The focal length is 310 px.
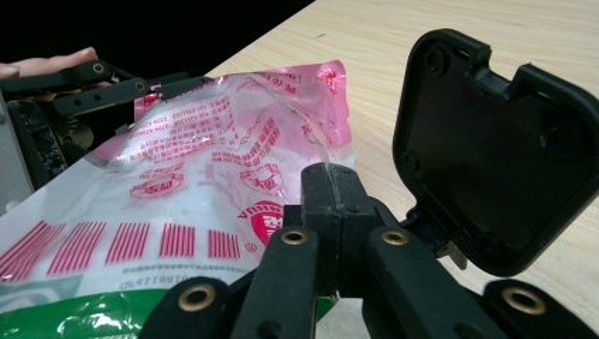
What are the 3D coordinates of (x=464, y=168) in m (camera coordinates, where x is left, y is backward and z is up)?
(-0.061, -0.112, 0.000)

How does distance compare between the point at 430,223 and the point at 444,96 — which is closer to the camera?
the point at 444,96

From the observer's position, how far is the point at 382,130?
11.87 inches

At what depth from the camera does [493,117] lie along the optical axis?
0.093 metres

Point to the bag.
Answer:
[191, 175]

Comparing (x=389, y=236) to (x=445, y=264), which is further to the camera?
(x=445, y=264)

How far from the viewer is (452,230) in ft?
0.421

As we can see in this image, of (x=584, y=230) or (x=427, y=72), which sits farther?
(x=584, y=230)

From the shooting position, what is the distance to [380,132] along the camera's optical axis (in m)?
0.301

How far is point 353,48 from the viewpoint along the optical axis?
41.2cm

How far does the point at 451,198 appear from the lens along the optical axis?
0.408 ft

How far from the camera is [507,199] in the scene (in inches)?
3.83

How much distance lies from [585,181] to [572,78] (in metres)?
0.282

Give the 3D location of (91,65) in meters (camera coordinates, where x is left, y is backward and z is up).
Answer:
(0.116, -0.170, 0.058)

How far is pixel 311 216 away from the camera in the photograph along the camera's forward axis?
7.9 cm

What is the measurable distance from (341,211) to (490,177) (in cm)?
5.7

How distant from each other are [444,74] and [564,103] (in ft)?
0.136

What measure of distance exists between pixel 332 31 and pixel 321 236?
443 mm
